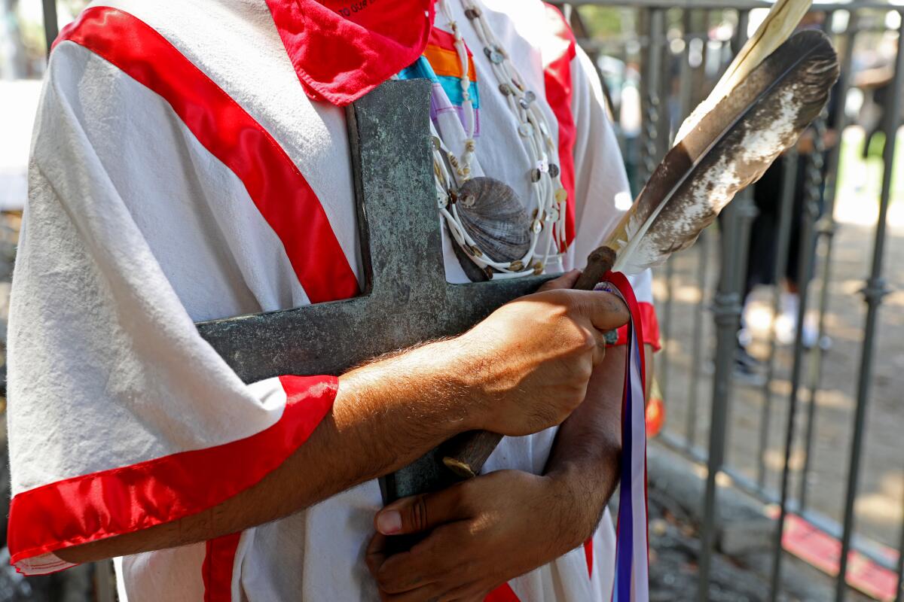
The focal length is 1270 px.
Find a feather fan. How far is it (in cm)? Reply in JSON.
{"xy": [709, 166], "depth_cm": 97.9}
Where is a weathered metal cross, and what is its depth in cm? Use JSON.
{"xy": [389, 271], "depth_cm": 93.8}
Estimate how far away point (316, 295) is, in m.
0.937
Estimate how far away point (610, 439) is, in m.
1.058
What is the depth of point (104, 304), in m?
0.835
